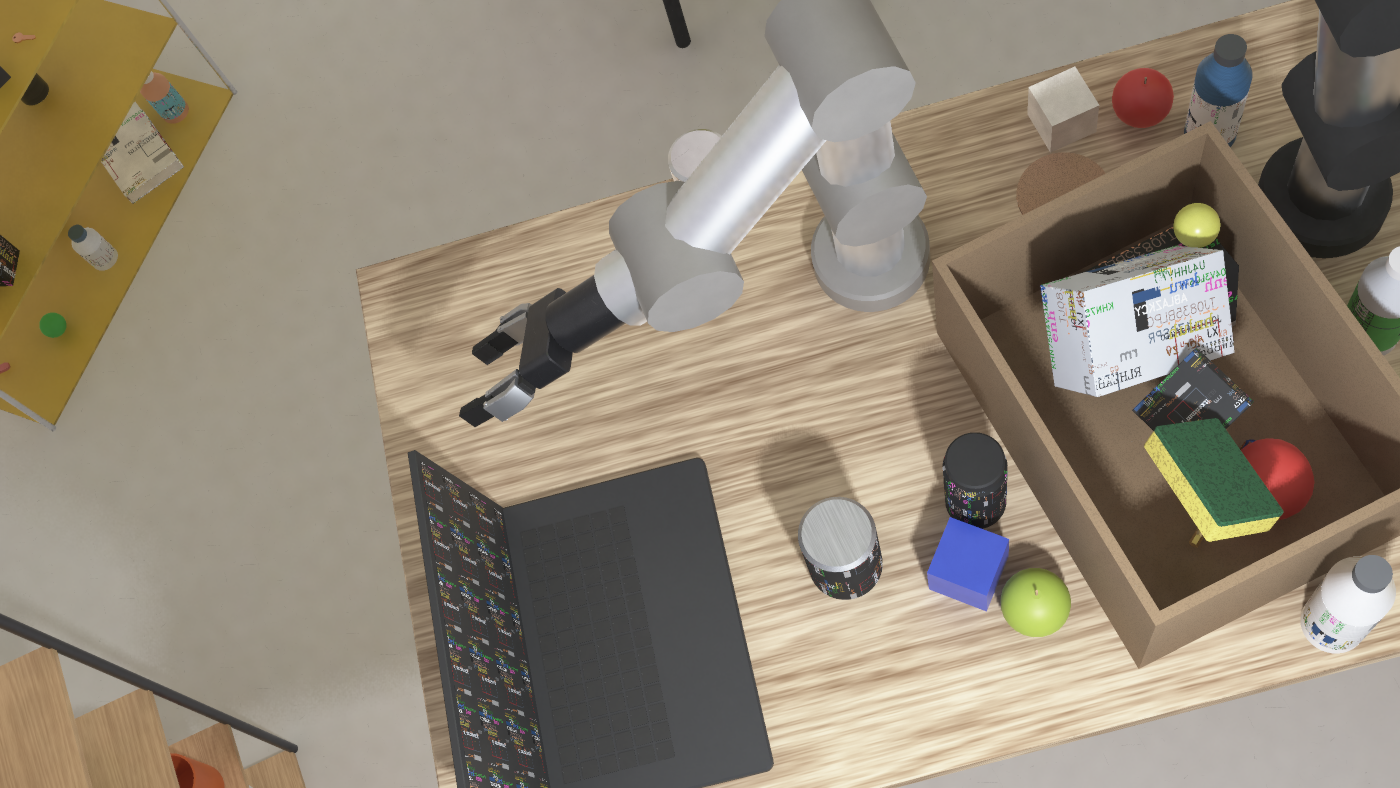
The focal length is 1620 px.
<question>Work out how far the ball at [1196, 225] is from the camera's viewpoint.</question>
<answer>The ball at [1196, 225] sits about 5.0ft away.</answer>
<question>Which is nearest the camera out of the spot at [439, 135] and the spot at [1286, 79]?</question>
<answer>The spot at [1286, 79] is in front.</answer>
<question>The spot at [297, 410] closer than the bottle at [1348, 603]?</question>
<answer>no</answer>
<question>Give me the range from the camera to the box at [1137, 319].</question>
<answer>Estimated at 4.9ft.</answer>
<question>Estimate depth: the spot at [1320, 638].</question>
<answer>Its depth is about 4.9ft.</answer>
